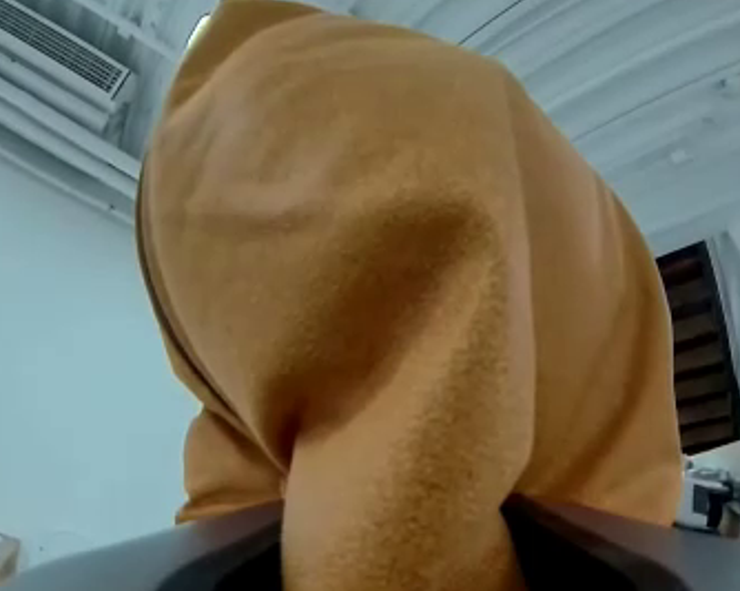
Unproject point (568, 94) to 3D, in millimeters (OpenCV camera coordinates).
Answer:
(900, -986, 1317)

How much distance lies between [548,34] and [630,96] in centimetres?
51.7

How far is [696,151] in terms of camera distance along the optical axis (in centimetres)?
127.6

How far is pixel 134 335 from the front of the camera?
5.798 ft

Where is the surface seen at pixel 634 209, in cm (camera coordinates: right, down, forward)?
(155.6, -56.2, 163.4)

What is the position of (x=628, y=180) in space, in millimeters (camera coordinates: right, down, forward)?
(1443, -703, 1559)

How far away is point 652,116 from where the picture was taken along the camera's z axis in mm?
1247

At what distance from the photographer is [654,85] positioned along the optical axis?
1134 mm

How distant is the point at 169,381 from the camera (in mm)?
1794

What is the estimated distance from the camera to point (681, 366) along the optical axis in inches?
71.49

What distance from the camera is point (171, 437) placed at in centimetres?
167.4

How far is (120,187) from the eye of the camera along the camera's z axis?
1.672m

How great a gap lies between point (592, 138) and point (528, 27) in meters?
0.663

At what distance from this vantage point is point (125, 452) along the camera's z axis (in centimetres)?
148.4

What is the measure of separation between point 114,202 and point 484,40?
7.135ft

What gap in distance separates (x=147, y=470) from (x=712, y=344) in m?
3.721
